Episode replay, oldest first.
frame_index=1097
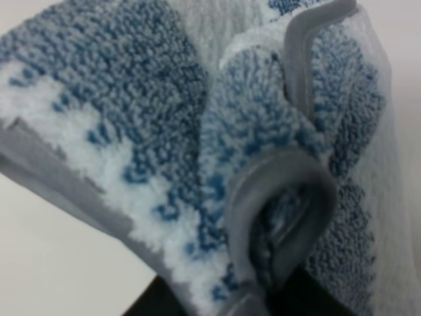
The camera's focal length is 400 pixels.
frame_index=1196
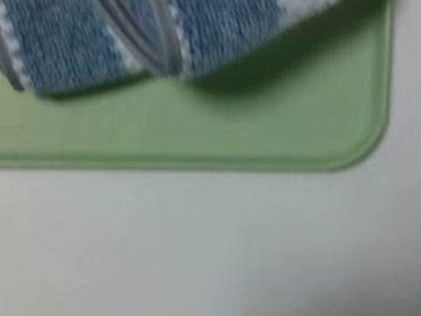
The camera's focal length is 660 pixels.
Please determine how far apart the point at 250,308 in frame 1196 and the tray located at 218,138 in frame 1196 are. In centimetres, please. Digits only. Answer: 9.8
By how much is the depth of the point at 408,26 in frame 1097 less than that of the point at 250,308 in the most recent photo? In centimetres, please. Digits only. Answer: 12.5
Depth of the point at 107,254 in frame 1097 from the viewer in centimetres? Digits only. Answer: 22.6
